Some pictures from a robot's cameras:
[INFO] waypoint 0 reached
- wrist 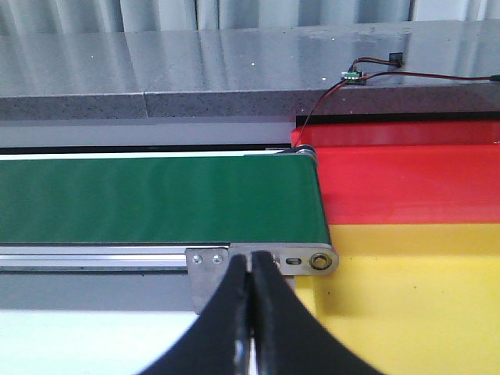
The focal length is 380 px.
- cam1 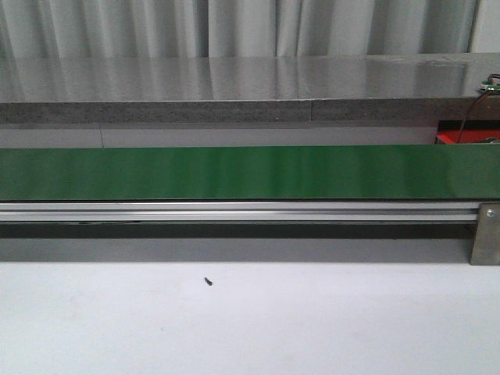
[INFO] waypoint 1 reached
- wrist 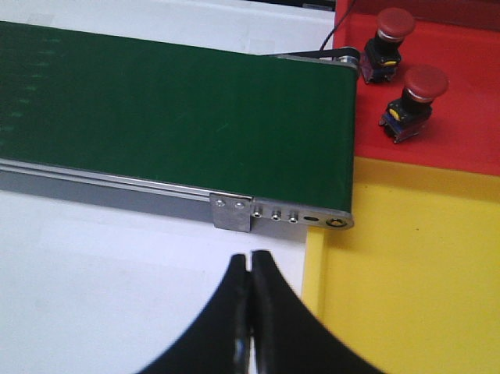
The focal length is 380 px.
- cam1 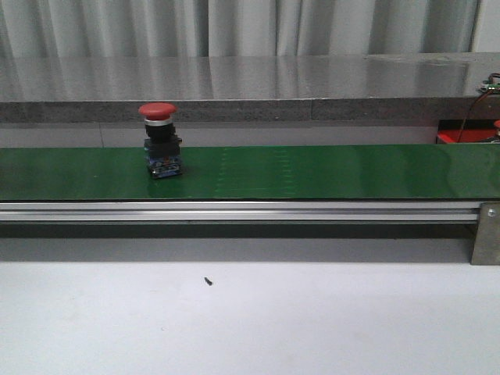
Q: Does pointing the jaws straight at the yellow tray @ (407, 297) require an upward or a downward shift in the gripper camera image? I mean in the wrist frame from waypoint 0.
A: In the picture, down.
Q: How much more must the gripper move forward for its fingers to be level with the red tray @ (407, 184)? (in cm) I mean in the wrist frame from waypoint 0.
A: Approx. 35.1 centimeters.
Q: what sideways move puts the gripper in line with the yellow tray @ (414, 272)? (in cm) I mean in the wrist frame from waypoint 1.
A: 14.2 centimeters to the right, roughly.
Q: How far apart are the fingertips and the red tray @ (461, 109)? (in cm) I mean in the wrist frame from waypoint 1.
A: Looks like 40.7 centimeters.
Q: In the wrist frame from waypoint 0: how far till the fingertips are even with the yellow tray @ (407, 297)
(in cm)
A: That'd be 17.2 centimeters.
